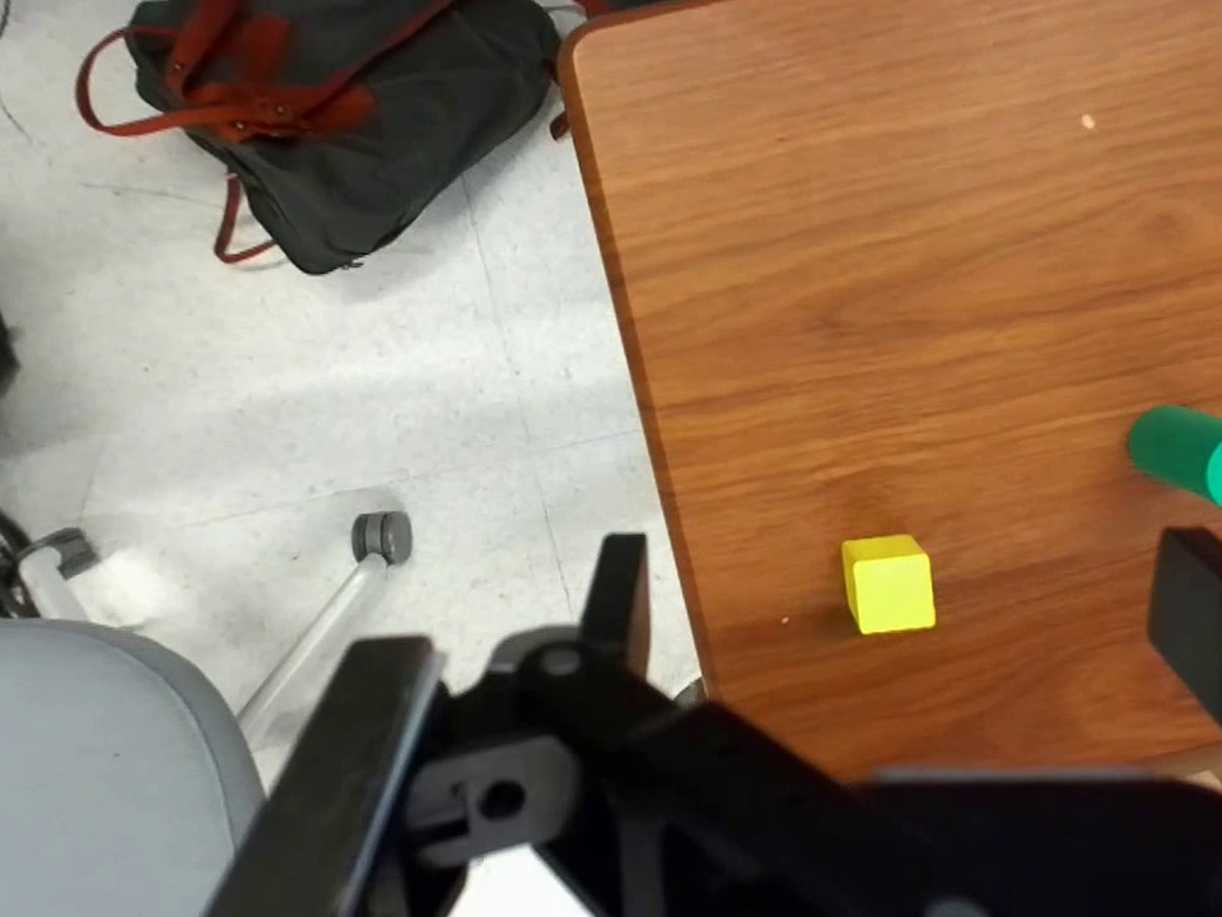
The width of the yellow block is 3.3 centimeters.
The camera sees the yellow block at a depth of 36.5 centimeters.
